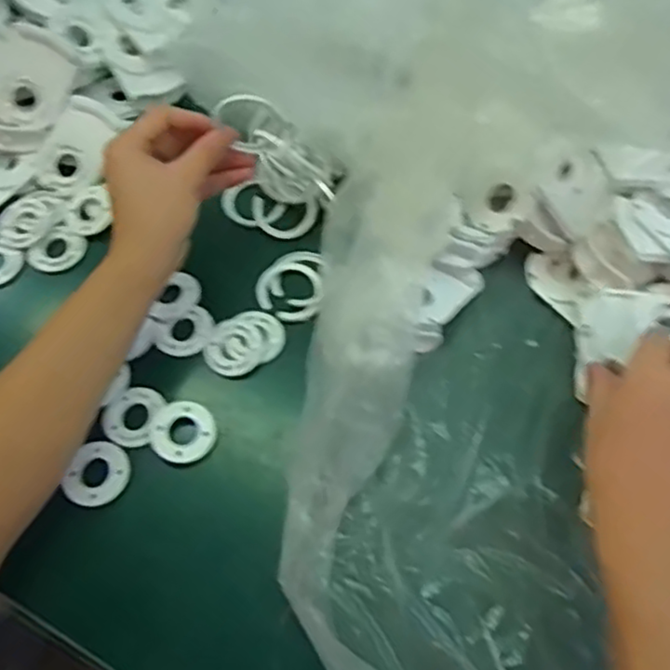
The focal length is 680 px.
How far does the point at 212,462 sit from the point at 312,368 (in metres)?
0.10

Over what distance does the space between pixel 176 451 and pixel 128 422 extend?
0.139 feet

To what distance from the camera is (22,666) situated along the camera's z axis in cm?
105.1

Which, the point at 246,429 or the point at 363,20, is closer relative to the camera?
the point at 246,429

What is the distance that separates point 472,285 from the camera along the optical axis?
0.54 metres

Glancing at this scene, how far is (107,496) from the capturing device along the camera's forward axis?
18.29 inches

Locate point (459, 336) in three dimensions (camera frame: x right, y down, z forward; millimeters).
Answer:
(95, 1, 520)

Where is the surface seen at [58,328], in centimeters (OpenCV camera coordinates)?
(-17.8, -0.4, 43.5)

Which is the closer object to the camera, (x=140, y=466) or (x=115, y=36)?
(x=140, y=466)

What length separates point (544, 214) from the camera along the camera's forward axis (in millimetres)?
522

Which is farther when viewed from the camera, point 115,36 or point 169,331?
point 115,36

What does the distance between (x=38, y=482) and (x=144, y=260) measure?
0.520ft

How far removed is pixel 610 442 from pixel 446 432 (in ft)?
0.36

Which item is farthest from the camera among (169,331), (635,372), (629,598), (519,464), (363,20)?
(363,20)

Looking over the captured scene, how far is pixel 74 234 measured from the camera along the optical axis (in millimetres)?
569

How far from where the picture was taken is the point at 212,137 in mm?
485

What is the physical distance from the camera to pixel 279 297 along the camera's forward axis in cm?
54.4

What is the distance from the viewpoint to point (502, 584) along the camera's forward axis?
44.2cm

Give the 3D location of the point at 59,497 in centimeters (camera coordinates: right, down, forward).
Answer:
(-18.6, 11.0, 45.8)

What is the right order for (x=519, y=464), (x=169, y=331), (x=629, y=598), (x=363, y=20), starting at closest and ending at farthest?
(x=629, y=598), (x=519, y=464), (x=169, y=331), (x=363, y=20)

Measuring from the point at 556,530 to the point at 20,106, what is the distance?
556mm

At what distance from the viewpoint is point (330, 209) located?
19.94 inches

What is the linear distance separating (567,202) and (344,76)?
21.1 cm
